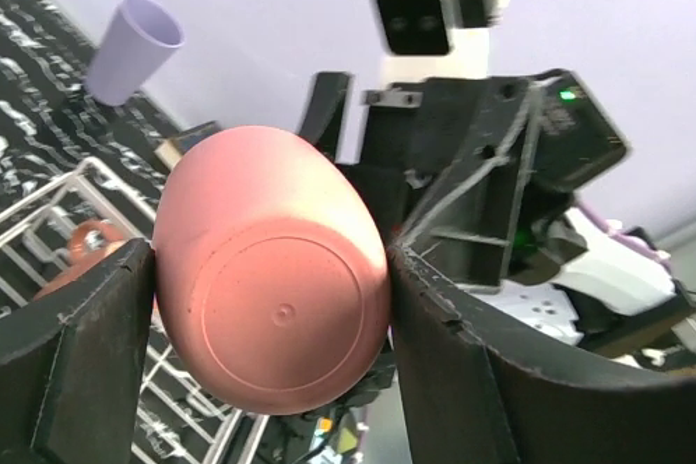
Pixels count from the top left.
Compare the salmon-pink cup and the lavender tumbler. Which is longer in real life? the lavender tumbler
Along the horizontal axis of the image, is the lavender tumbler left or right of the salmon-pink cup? left
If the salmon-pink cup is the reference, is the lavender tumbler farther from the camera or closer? farther
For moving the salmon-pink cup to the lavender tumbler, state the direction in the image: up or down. up
